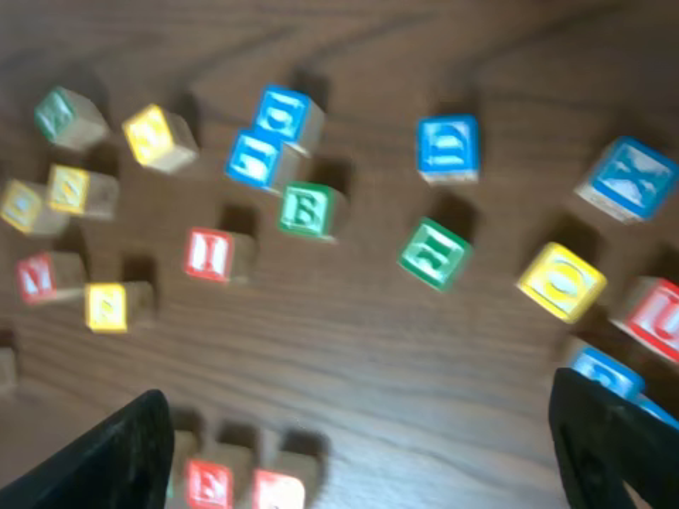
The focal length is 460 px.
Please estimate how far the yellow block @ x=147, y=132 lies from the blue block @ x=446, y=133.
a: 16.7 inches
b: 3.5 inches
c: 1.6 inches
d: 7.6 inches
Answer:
d
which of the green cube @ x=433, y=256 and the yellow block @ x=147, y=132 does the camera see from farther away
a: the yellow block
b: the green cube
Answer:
a
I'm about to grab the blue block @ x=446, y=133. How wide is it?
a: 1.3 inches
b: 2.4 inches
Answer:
a
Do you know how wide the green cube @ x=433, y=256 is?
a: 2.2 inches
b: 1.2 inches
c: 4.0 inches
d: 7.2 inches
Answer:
b
